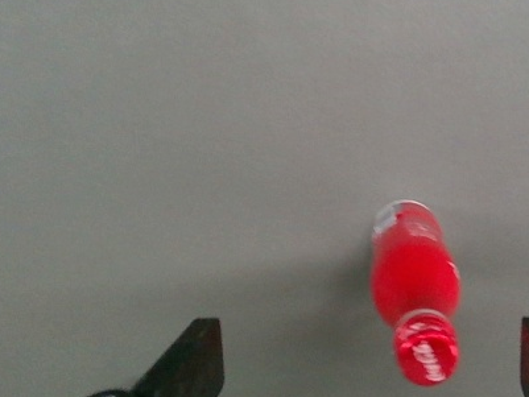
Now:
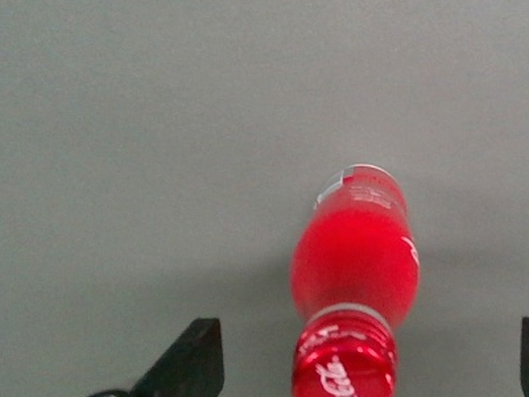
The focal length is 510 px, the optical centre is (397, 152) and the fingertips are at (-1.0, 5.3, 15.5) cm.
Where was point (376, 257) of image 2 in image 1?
[433, 277]
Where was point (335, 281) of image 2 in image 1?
[409, 294]
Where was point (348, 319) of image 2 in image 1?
[427, 318]
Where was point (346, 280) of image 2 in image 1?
[417, 293]
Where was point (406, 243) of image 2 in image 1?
[450, 265]
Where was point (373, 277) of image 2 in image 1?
[433, 290]
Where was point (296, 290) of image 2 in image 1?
[378, 300]
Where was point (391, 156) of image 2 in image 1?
[426, 193]
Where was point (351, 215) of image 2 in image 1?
[412, 248]
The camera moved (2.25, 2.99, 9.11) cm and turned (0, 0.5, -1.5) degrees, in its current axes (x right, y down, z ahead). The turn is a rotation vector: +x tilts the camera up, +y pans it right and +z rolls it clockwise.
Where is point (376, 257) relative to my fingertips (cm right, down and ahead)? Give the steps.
Same point in image 1: (433, 277)
Lens distortion: small
Without the rotation = (433, 277) rotated by (0, -0.5, 1.5) degrees = (425, 278)
Parallax in x = 425 - 376 = 49 px
Pixels from centre = 425 - 397 = 28 px
Depth = (focal length * move right - pixels from centre * move ahead) / parallax = (510 * 2.25 - 28 * 9.11) / 49 = (1147.5 - 255.08) / 49 = 892.42 / 49 = 18.2 cm
Right of the camera = (x - centre x) * depth / focal length = (376 - 397) * 18.2 / 510 = -0.7 cm
Down from the camera = (y - centre y) * depth / focal length = (257 - 152) * 18.2 / 510 = 3.7 cm
Offset = (right, down, depth) - fingertips = (-0.7, 3.7, 18.2) - (-1.0, 5.3, 15.5) = (0.3, -1.6, 2.7) cm
Would the fingertips close on that exact spot? no
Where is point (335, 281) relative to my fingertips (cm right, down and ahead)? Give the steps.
Same point in image 1: (409, 294)
Lens distortion: small
Without the rotation = (409, 294) rotated by (0, -0.5, 1.5) degrees = (401, 294)
Parallax in x = 401 - 335 = 66 px
Pixels from centre = 401 - 397 = 4 px
Depth = (focal length * move right - pixels from centre * move ahead) / parallax = (510 * 2.25 - 4 * 9.11) / 66 = (1147.5 - 36.44) / 66 = 1111.06 / 66 = 16.8 cm
Right of the camera = (x - centre x) * depth / focal length = (335 - 397) * 16.8 / 510 = -2.0 cm
Down from the camera = (y - centre y) * depth / focal length = (281 - 152) * 16.8 / 510 = 4.2 cm
Offset = (right, down, depth) - fingertips = (-2.0, 4.2, 16.8) - (-1.0, 5.3, 15.5) = (-1.0, -1.1, 1.3) cm
Would the fingertips close on that exact spot? maybe
